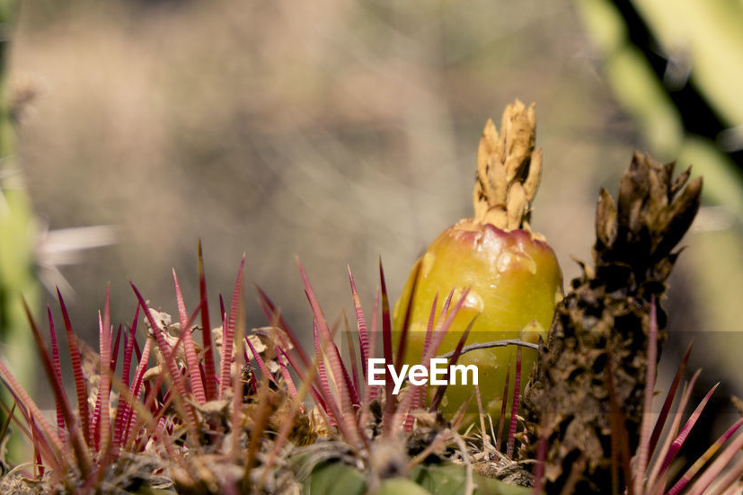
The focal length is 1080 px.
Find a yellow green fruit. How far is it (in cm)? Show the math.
Pixel: (489, 271)
Endpoints: (452, 414), (521, 103)
Span in the image = sqrt((521 - 452)^2 + (414 - 103)^2) = 319 px
Real span ≈ 5.4 cm
Distance from the camera = focal length * real span / span in the image = 1080 * 5.4 / 319 = 18.3 cm
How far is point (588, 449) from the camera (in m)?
0.127
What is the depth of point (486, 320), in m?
0.180
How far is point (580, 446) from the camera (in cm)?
12.8
